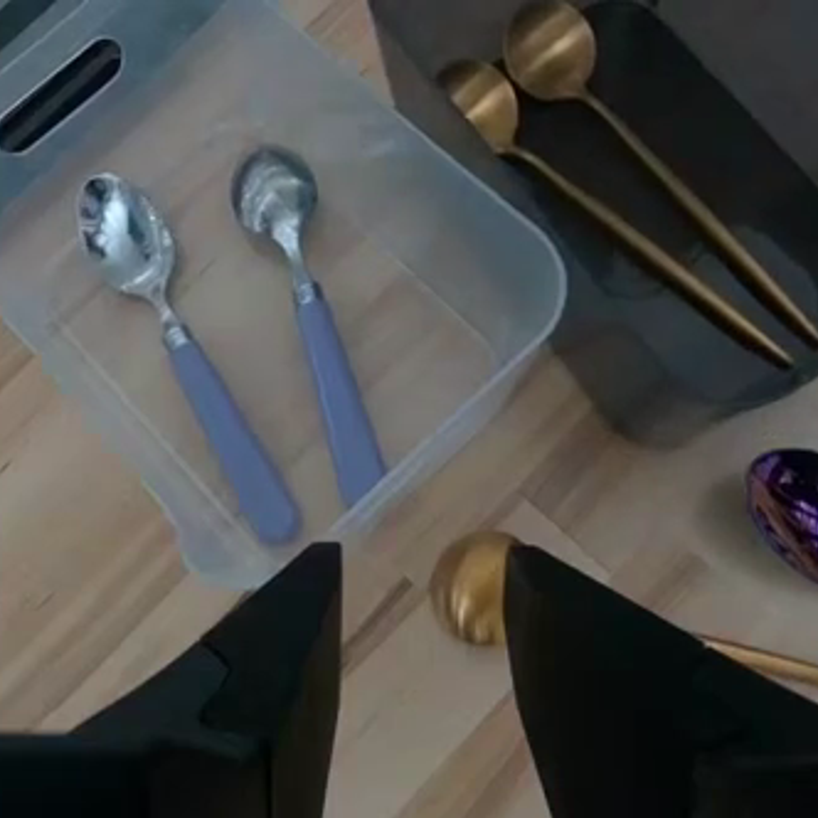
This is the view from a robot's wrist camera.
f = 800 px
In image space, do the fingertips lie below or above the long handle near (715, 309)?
below
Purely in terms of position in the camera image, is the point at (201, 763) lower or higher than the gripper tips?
lower
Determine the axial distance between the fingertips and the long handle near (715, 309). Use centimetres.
20.5
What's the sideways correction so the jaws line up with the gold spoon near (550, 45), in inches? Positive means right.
2.5
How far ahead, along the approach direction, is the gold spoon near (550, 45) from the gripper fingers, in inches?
10.2
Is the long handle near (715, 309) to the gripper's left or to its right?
right
